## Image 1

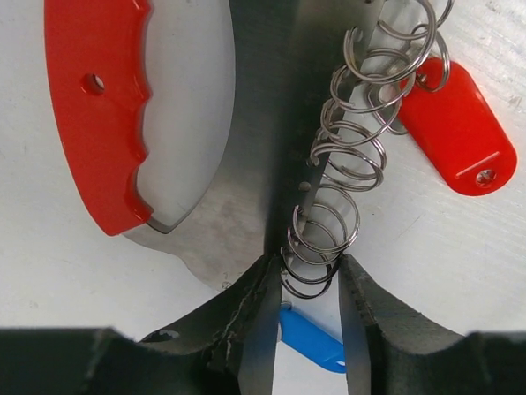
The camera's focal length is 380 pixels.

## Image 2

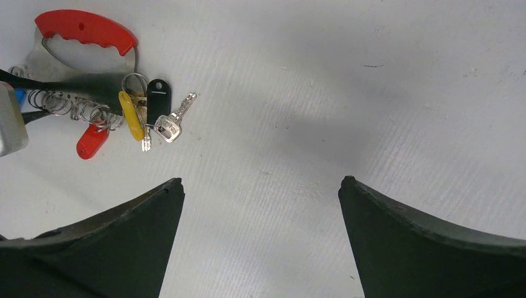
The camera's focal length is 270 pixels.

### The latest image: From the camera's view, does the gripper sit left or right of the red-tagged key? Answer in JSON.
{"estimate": "right"}

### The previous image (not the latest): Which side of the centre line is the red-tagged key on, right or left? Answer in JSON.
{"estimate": "right"}

